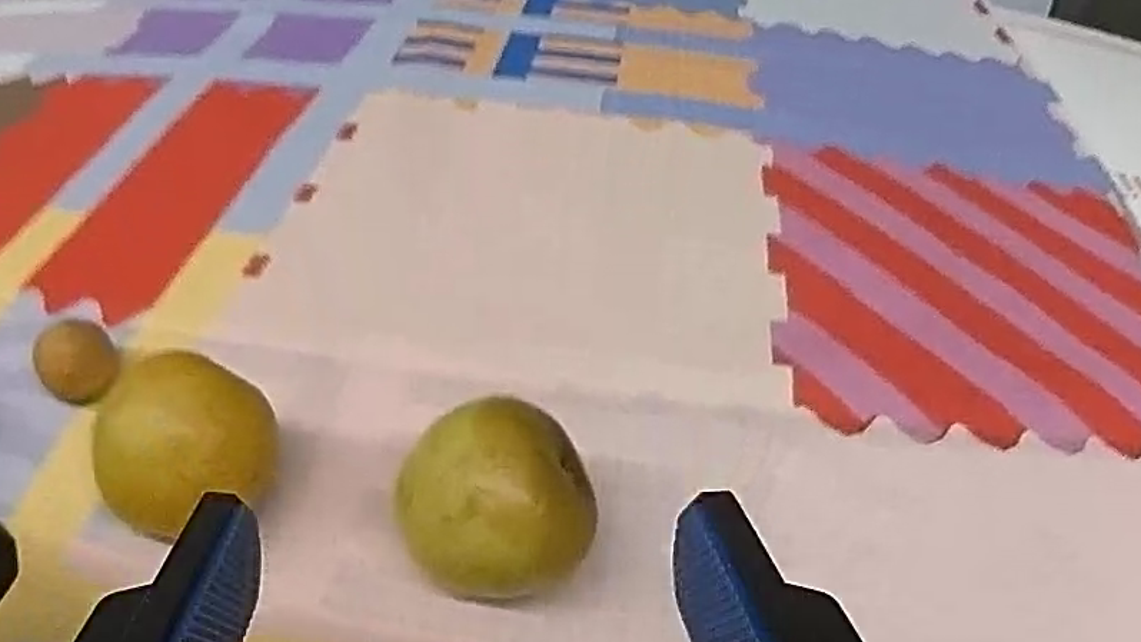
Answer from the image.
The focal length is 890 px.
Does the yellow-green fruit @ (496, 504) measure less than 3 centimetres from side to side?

no

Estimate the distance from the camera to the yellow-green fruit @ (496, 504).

The depth is 19 centimetres.

